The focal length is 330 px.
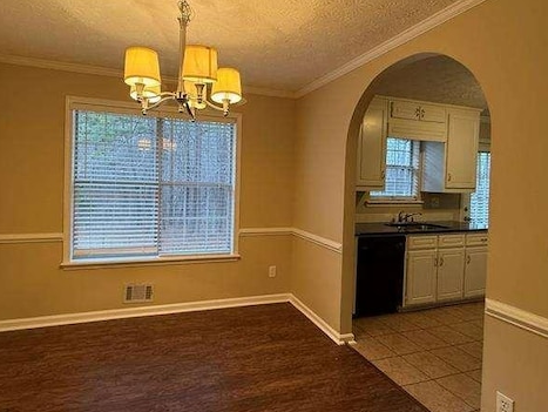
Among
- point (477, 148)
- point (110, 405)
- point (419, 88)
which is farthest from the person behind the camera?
point (477, 148)

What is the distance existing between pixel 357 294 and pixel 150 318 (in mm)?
2154

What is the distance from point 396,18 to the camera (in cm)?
211

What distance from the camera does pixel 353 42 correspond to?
2.48 m

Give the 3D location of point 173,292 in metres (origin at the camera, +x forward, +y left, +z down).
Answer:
(3.47, 1.09, 0.92)

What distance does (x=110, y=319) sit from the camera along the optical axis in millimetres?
3199

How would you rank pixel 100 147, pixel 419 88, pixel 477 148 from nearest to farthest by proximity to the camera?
pixel 100 147 < pixel 419 88 < pixel 477 148

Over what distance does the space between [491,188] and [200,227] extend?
8.64 feet

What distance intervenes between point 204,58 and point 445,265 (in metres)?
3.66

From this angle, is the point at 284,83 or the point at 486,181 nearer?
the point at 284,83

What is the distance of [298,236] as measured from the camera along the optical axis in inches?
152

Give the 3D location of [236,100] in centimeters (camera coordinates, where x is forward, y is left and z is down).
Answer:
(182, 22, -60)

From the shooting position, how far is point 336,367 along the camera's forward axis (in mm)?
2689

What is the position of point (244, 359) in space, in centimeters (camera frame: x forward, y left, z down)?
(270, 25, 122)

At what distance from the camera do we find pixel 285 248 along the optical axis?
3995mm

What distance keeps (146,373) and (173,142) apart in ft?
7.00

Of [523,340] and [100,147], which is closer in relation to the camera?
[523,340]

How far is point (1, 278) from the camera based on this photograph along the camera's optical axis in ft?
9.19

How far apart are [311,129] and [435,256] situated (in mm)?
2004

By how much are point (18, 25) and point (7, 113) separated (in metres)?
0.95

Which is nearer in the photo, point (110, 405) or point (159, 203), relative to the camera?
point (110, 405)

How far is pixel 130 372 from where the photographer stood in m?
2.40

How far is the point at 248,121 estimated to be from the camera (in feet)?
11.9
